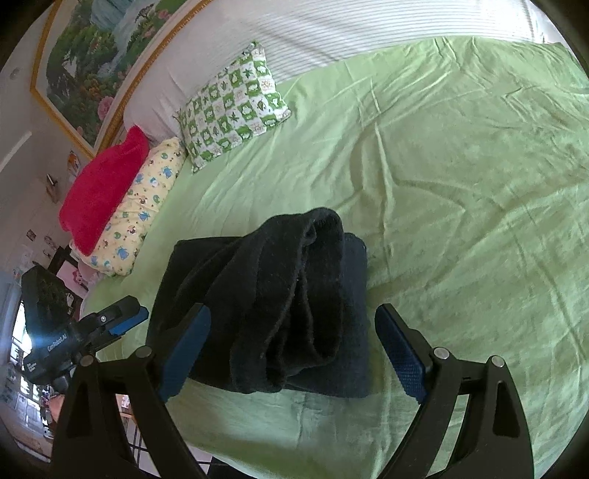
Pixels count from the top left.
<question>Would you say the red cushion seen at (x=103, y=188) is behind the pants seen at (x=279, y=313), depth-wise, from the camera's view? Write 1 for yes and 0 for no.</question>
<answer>1</answer>
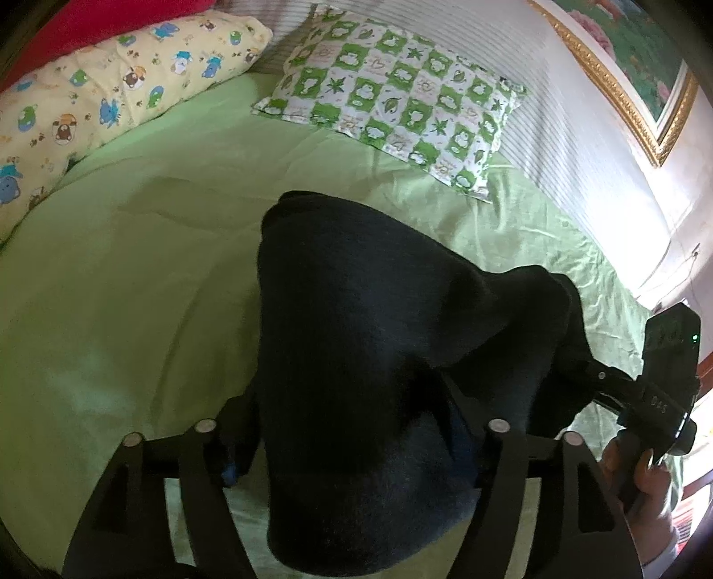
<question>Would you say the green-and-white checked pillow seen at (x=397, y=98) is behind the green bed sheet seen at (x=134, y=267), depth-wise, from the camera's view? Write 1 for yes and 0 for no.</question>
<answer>1</answer>
